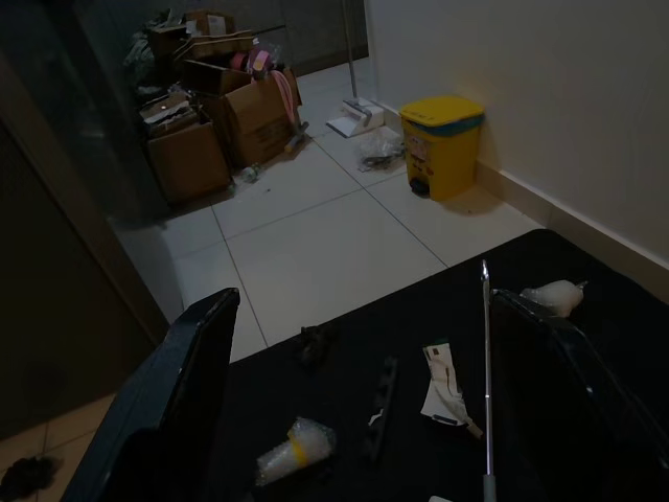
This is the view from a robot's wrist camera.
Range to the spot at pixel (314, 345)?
953 mm
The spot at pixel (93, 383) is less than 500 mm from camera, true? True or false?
False
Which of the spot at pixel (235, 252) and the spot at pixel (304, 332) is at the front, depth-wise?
The spot at pixel (304, 332)
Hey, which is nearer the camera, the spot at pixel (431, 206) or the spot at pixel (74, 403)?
The spot at pixel (74, 403)
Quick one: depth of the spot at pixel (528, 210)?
1242 mm
